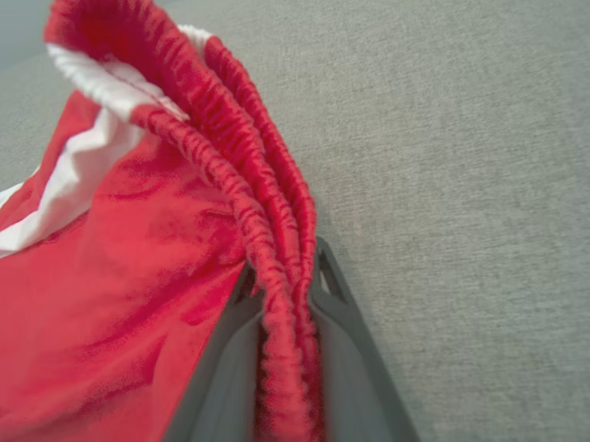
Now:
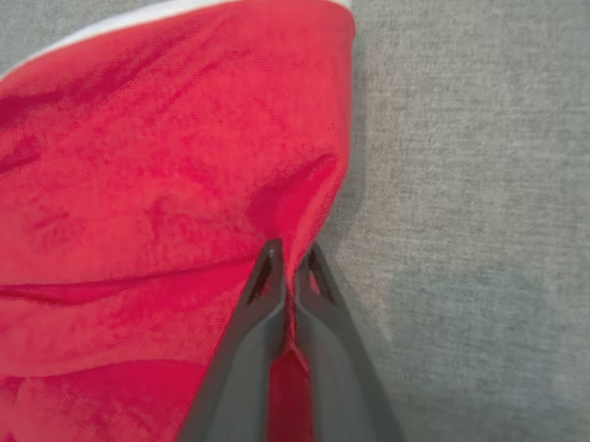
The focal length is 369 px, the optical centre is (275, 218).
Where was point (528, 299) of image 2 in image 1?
[347, 236]
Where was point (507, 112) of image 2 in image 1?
[322, 147]
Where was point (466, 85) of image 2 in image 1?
[299, 139]
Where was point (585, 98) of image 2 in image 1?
[359, 131]
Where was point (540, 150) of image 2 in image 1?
[341, 160]
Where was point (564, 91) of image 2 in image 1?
[348, 131]
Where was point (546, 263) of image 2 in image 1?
[353, 215]
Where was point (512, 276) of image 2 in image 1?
[337, 226]
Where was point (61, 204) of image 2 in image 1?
[64, 244]
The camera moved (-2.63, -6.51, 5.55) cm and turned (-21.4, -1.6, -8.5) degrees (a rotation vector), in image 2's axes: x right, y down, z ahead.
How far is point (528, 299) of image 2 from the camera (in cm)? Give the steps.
Same point in image 1: (347, 236)
Lens distortion: small
Without the rotation = (347, 236) rotated by (21.4, 1.6, 8.5) degrees = (369, 106)
Parallax in y = 106 - 299 = -193 px
Pixels from centre = 106 - 218 = -112 px
Depth = (focal length * move down - pixels from centre * move ahead) / parallax = (369 * (-6.51) - (-112) * 5.55) / (-193) = (-2402.19 - (-621.6)) / (-193) = -1780.59 / (-193) = 9.2 cm
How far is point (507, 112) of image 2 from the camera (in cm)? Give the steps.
Same point in image 1: (322, 147)
Lens distortion: small
Without the rotation = (322, 147) rotated by (21.4, 1.6, 8.5) degrees = (364, -5)
Parallax in x = 364 - 507 = -143 px
Pixels from centre = 364 - 275 = 89 px
Depth = (focal length * move right - pixels from centre * move ahead) / parallax = (369 * (-2.63) - 89 * 5.55) / (-143) = (-970.47 - 493.95) / (-143) = -1464.42 / (-143) = 10.2 cm
